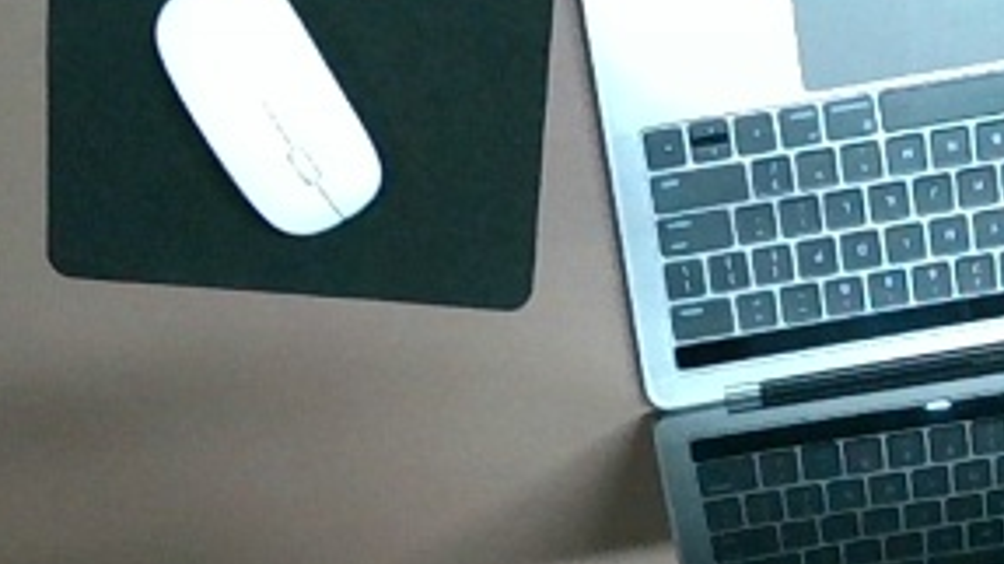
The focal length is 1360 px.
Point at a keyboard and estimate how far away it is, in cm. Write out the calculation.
Position in the image: (1002, 190)
Opposite edges: (961, 78), (999, 306)
Apparent size = sqrt((999 - 961)^2 + (306 - 78)^2) = 231 px
Physical size ≈ 9.7 cm
Depth = focal length * physical size / apparent size = 1360 * 9.7 / 231 = 57.1 cm
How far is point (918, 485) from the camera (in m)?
0.464
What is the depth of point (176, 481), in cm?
59.2
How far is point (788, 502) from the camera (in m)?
0.466
